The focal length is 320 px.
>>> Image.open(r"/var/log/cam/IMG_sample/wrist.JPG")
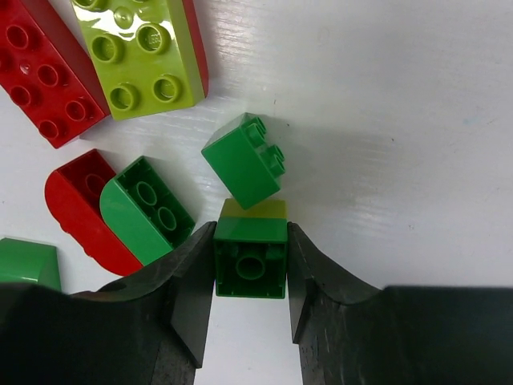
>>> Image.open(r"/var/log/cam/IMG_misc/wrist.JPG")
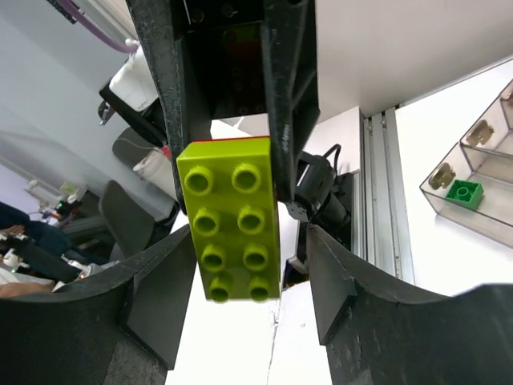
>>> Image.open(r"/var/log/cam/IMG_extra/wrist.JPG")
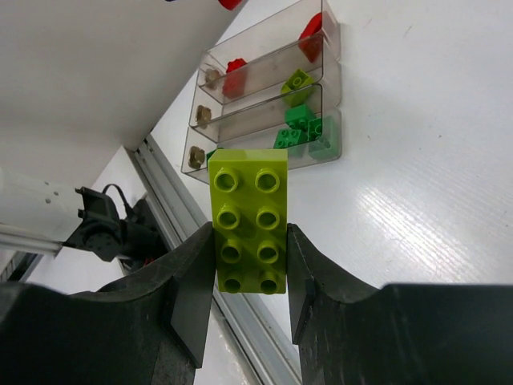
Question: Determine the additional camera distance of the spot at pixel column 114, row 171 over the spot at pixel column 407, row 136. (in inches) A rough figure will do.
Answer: 14 inches.

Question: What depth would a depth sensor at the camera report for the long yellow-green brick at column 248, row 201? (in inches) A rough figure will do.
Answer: 5 inches.

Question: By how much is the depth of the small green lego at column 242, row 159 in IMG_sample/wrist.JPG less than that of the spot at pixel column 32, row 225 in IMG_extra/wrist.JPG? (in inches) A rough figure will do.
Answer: 10 inches.

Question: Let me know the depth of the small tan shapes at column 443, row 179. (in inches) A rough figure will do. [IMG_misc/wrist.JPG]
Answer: 16 inches.

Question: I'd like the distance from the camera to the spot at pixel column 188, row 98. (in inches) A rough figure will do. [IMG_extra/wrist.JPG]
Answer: 26 inches.

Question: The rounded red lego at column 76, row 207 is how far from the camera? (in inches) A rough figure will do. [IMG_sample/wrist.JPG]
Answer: 5 inches.

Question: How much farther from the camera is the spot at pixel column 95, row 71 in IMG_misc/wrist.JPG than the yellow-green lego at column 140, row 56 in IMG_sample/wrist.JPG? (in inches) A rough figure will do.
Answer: 81 inches.

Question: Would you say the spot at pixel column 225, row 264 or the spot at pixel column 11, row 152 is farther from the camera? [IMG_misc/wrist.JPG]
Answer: The spot at pixel column 11, row 152.

